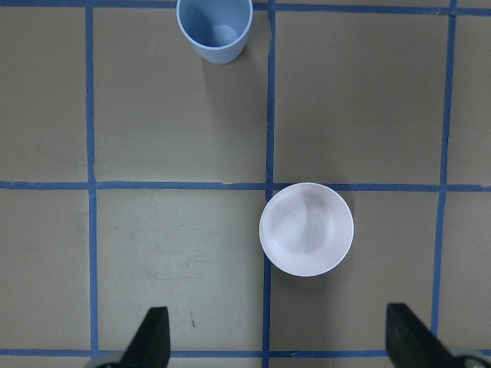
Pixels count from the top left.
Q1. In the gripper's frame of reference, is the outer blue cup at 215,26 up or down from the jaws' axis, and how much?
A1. up 23.2cm

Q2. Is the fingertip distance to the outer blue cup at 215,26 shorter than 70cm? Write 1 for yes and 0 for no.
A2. 1

